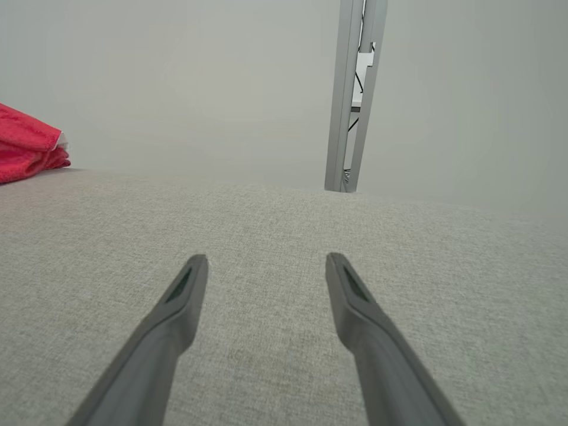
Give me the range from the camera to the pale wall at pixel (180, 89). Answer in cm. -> Roughly 60.7cm
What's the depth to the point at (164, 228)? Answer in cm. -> Roughly 23.1cm
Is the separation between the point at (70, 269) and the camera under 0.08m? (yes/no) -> No
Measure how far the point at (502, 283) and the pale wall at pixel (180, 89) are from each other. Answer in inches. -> Roughly 24.6in
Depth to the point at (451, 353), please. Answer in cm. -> Roughly 13.9cm
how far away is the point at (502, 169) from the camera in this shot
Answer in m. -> Roughly 0.553m
